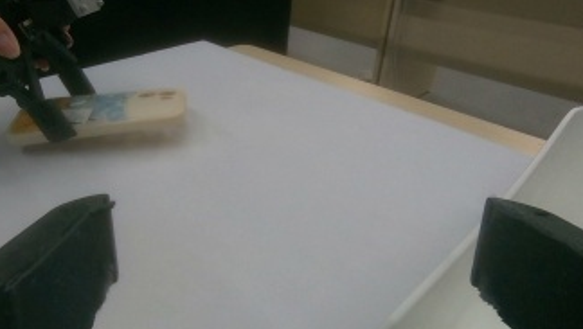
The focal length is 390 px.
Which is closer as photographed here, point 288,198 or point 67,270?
point 67,270

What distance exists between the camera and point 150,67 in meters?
0.56

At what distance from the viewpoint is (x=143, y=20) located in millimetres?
1119

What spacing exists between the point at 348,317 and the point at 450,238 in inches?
4.45

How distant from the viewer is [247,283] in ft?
0.79

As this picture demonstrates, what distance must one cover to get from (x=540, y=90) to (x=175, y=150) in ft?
5.05

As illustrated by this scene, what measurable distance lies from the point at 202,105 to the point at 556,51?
1432 millimetres

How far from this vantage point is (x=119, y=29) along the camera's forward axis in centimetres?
107.0

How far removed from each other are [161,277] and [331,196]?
0.15 metres

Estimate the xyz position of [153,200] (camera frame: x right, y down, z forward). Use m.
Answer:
(-0.111, 0.029, 0.305)

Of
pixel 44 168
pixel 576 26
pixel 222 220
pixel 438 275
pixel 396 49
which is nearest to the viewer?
pixel 438 275

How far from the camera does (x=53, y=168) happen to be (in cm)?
33.4

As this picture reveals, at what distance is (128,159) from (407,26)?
1.61m

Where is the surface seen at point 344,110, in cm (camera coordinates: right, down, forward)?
(6.2, -6.4, 47.6)

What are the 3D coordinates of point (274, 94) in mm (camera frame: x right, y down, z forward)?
(-23, -89, 505)

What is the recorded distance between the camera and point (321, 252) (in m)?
0.27

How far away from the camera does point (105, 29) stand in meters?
1.04

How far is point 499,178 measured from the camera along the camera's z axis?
0.37 meters

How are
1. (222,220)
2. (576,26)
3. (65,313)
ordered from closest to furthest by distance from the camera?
(65,313) < (222,220) < (576,26)

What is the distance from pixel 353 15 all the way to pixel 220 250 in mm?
1789

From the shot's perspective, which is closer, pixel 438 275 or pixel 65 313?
pixel 65 313

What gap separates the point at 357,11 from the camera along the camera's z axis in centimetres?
183.6

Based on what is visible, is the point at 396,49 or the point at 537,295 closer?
the point at 537,295
